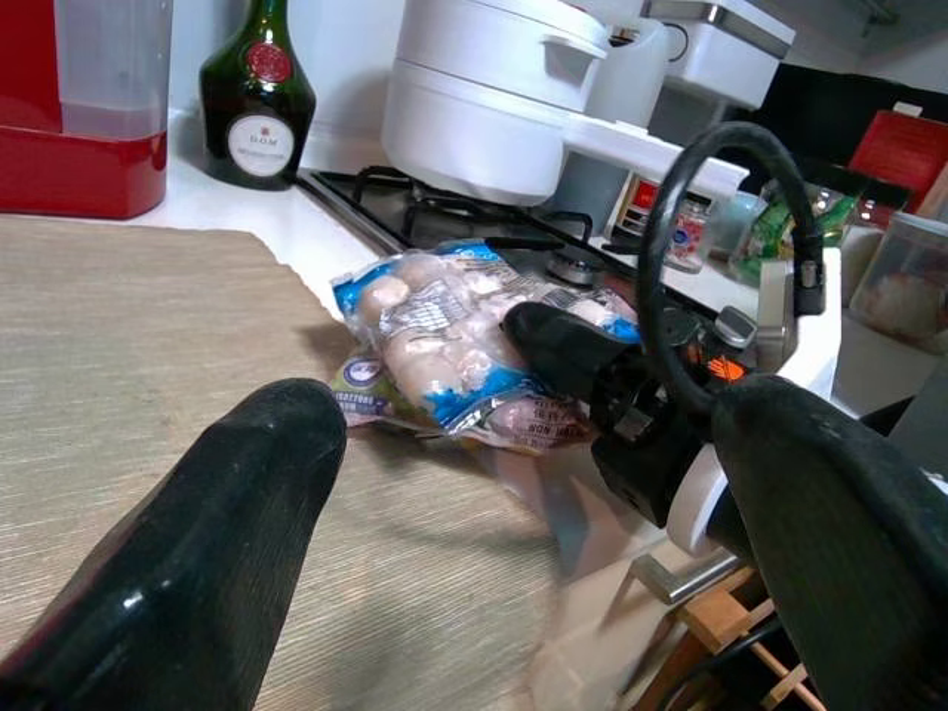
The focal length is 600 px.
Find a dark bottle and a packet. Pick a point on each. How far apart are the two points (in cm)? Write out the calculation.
Dark bottle: pixel (256, 95), depth: about 51.3 cm
Packet: pixel (436, 335), depth: about 23.6 cm
Difference in the image plane: about 27.9 cm
Depth difference = 51.3 - 23.6 = 27.7 cm
Total distance = sqrt(difference in the image plane^2 + depth difference^2) = sqrt(27.9^2 + 27.7^2) = 39.3 cm
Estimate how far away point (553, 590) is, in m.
0.23
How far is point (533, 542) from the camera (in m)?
0.23
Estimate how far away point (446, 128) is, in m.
0.52
